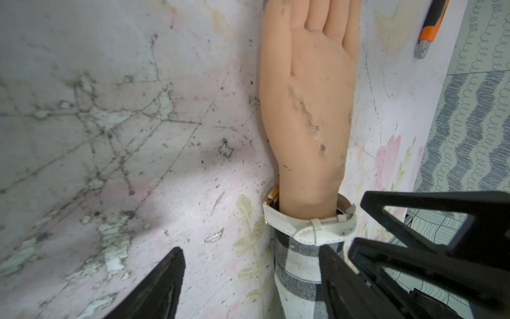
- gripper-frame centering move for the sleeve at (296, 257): 3.3 cm right / 3.4 cm down
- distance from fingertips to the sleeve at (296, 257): 5.3 cm
